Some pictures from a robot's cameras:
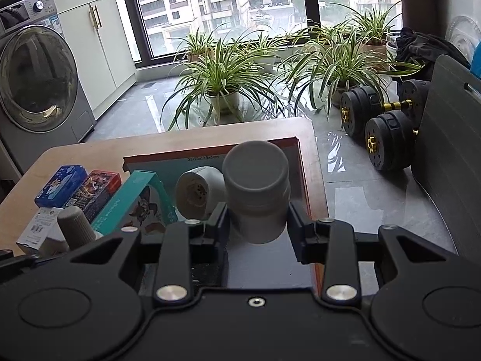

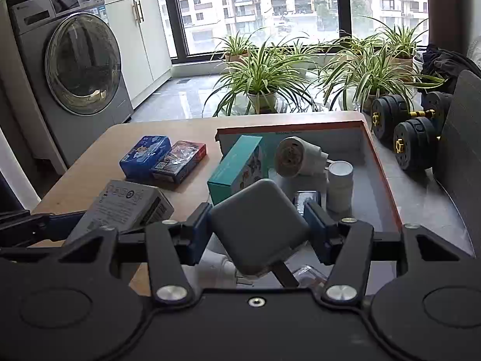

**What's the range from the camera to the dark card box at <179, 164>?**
Close to 435 mm.

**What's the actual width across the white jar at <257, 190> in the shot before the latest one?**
26 mm, roughly.

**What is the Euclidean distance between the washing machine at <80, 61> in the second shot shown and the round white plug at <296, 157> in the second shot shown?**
Approximately 1199 mm.

